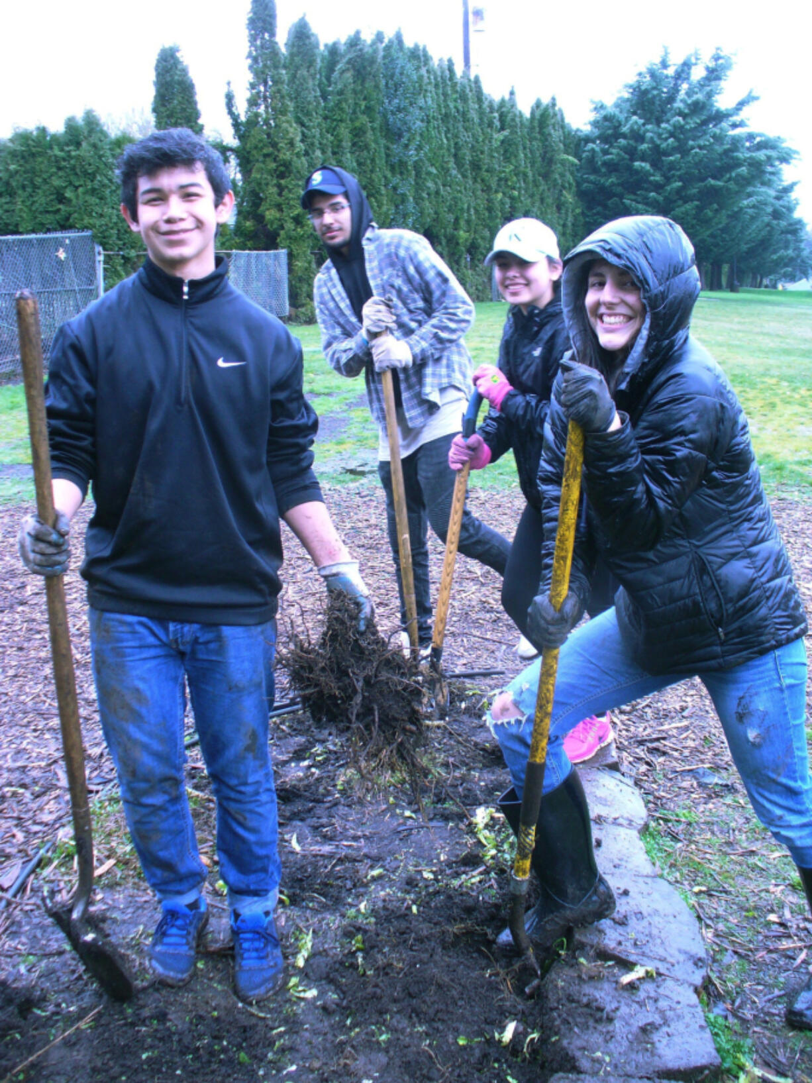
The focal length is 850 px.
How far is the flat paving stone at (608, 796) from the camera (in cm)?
311.1
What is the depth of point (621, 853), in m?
2.791
